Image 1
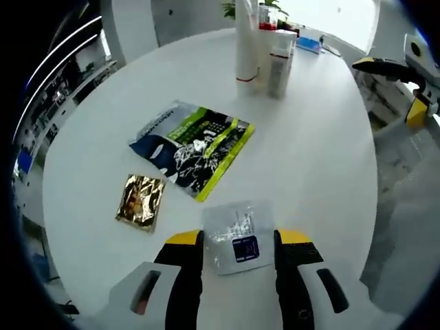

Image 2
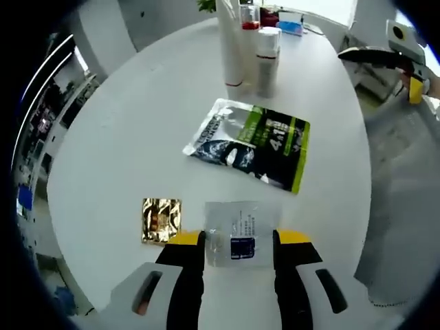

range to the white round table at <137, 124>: 23.6 cm
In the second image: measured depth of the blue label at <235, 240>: 11.8 cm
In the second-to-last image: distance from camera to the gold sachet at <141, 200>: 14.0 cm
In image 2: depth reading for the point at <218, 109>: 22.5 cm
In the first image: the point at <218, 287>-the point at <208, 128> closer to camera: the point at <218, 287>
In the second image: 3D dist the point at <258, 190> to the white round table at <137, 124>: 26.0 cm
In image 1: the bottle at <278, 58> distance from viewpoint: 15.6 cm
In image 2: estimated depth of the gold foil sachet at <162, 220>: 16.2 cm
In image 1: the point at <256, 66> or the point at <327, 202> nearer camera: the point at <327, 202>
